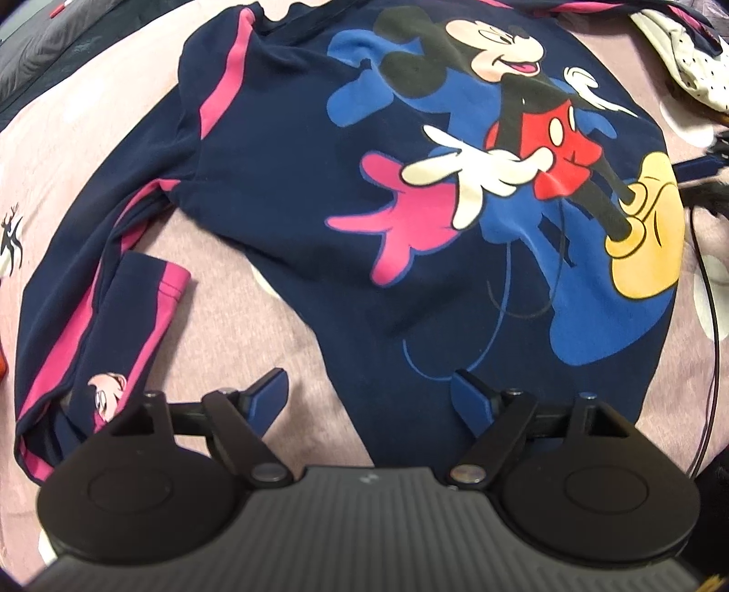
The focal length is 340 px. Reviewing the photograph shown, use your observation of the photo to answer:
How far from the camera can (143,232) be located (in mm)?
197

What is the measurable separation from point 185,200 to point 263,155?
5.8cm

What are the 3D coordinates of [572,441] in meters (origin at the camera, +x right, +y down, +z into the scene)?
(0.049, 0.035, 0.065)

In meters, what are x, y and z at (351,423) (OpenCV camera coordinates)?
(-0.009, 0.066, 0.167)

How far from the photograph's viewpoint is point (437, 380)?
6.54 inches

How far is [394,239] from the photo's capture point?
0.18 meters

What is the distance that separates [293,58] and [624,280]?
289mm

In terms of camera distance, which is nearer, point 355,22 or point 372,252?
point 372,252

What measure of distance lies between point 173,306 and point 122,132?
0.646 feet

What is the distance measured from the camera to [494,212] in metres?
0.18

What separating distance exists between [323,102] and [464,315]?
0.17 m

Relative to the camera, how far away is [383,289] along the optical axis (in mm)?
178

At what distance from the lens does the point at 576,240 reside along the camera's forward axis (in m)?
0.18

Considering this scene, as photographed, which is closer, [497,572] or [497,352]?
[497,572]

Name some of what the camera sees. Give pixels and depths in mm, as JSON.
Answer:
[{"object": "navy sweatshirt", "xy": [283, 191], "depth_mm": 193}, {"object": "sleeve", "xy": [91, 291], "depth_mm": 174}]

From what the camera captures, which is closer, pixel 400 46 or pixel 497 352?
pixel 497 352

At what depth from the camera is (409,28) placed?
0.23 metres

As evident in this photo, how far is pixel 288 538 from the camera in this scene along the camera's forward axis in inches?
1.75
